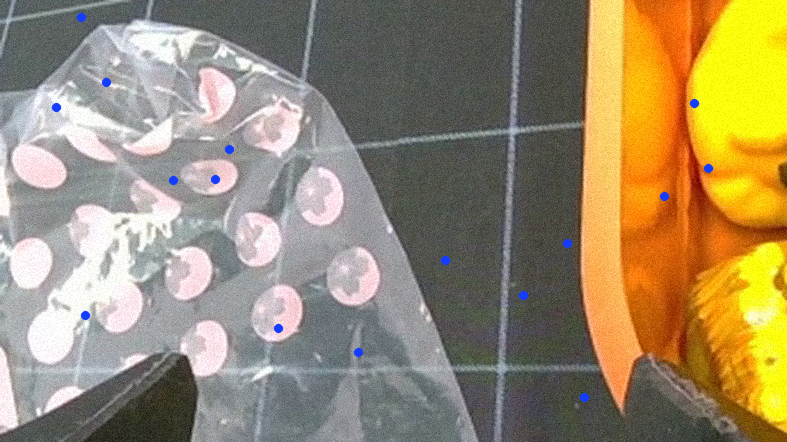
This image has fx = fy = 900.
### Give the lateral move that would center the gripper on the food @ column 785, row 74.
right by 11.2 cm

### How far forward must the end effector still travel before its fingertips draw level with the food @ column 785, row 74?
13.8 cm

